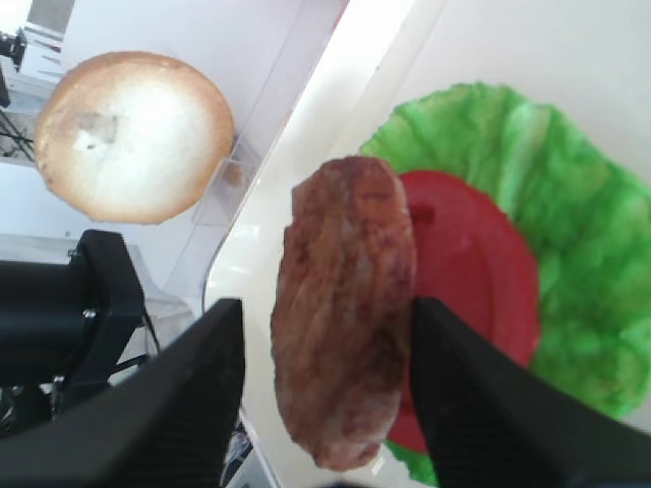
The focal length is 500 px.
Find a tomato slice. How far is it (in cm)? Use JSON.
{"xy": [478, 266], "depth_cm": 14.0}
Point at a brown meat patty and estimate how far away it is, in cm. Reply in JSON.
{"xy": [342, 312], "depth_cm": 12.0}
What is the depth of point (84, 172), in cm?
24.5
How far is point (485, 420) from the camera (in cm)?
7.3
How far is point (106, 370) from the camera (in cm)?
41.1
